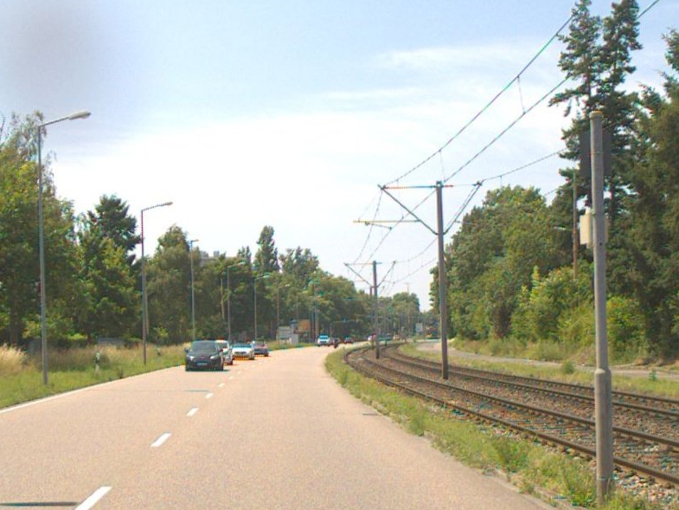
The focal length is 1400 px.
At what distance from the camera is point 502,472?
54.5 ft

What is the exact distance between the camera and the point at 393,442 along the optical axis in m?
21.4

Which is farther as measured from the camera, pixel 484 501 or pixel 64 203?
pixel 64 203

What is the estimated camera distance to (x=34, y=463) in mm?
17544

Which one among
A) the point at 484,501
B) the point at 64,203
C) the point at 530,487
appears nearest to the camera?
the point at 484,501

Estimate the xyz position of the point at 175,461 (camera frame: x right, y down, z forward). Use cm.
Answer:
(-210, 251, 1763)

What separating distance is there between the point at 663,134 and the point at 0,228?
30.5m

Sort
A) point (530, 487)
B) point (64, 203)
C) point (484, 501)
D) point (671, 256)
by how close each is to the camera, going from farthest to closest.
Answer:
point (64, 203) → point (671, 256) → point (530, 487) → point (484, 501)

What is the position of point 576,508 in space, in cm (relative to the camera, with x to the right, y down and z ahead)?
(219, 223, 1286)

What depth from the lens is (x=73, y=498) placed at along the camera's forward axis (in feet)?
44.8

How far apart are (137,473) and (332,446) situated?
5.19 metres

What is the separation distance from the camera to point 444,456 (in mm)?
18922

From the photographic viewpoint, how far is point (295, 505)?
13.0 metres

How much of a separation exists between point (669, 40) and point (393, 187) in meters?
19.7

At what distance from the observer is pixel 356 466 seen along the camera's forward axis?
17.3m

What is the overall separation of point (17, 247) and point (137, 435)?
4213 cm

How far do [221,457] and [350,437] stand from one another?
486 centimetres

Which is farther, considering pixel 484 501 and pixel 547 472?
pixel 547 472

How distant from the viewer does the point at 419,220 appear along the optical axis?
54907 millimetres

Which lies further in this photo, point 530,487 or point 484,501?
point 530,487

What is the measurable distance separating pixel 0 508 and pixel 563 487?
18.4 ft

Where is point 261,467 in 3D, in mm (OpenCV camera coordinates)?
(-970, 2503, 17208)

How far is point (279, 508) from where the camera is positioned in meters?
12.9
